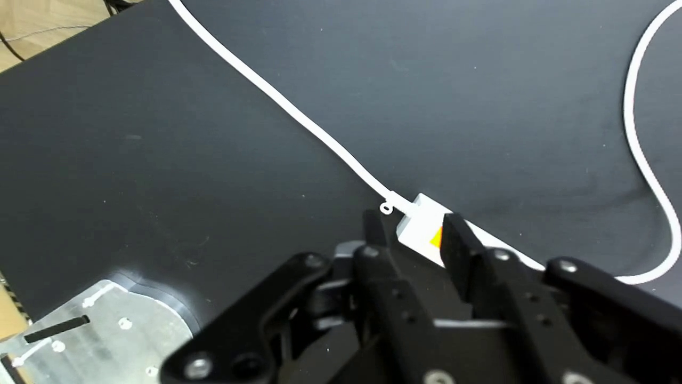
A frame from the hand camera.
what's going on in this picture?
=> a black gripper is reaching over a dark tabletop toward a white device with a cable, with a silver metal plate off to the lower left.
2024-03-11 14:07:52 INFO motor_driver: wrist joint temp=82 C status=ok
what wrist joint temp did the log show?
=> 82 C
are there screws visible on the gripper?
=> yes, several
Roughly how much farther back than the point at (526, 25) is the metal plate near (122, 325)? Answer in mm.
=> 101
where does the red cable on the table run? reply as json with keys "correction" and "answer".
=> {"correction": "the cable is white, not red", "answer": "it runs from the top left down to the middle, and a white cable also curves along the right side"}
